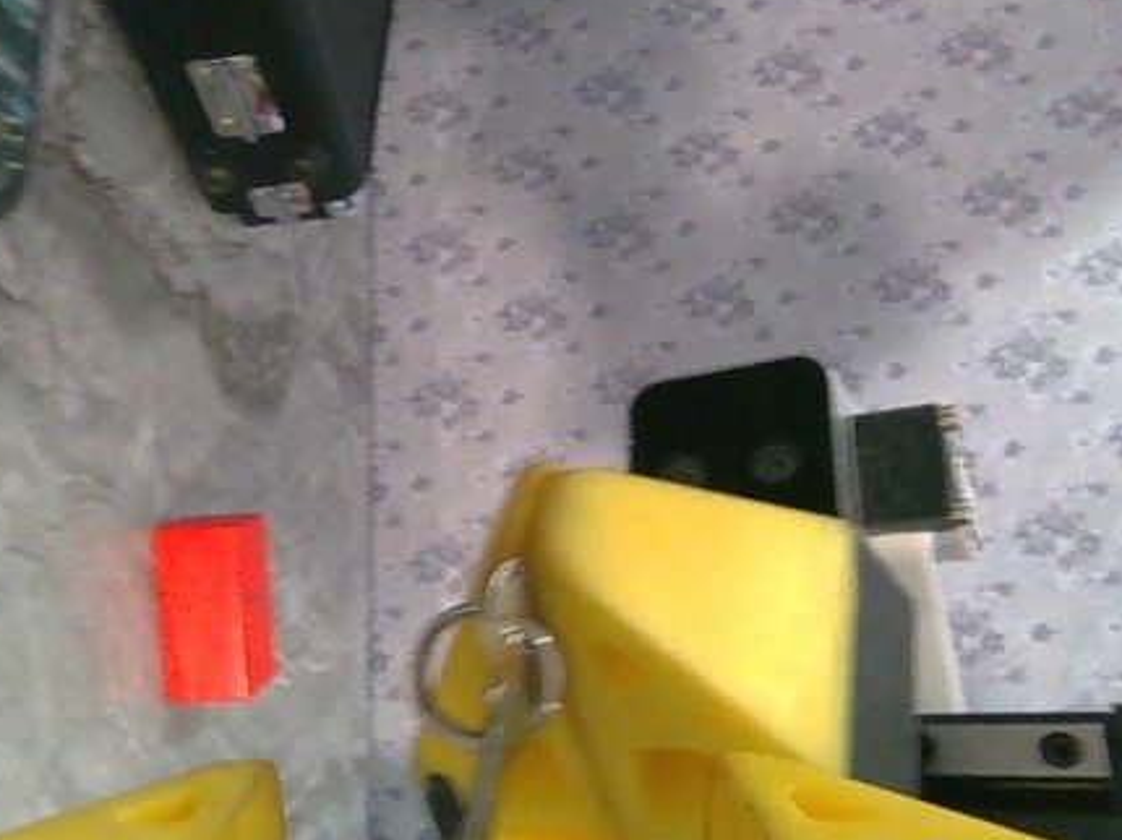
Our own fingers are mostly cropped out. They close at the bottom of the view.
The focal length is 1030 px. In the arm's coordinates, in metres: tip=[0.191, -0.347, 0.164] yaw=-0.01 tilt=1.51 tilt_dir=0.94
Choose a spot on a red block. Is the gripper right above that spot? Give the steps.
Red block: at (210, 562)
Where the gripper would land: left of the picture
Error right in the picture ≈ 0.211 m
Error up in the picture ≈ 0.111 m
Picture right, in the arm's axes = (cos(yaw), sin(yaw)) = (cos(-0.01), sin(-0.01)) = (1.000, -0.010)
Picture up, in the arm's axes = (-sin(yaw), cos(yaw)) = (0.010, 1.000)
Move = error right × picture right + error up × picture up = 0.211 × (1.000, -0.010) + 0.111 × (0.010, 1.000) = (0.212, 0.109) m
Goal = tip + move = (0.191, -0.347) + (0.212, 0.109) = (0.403, -0.238) m
Length of the move = √(0.212² + 0.109²) = 0.238 m
Lined up (within 0.02 m)? 0.238 ≥ 0.02, so no
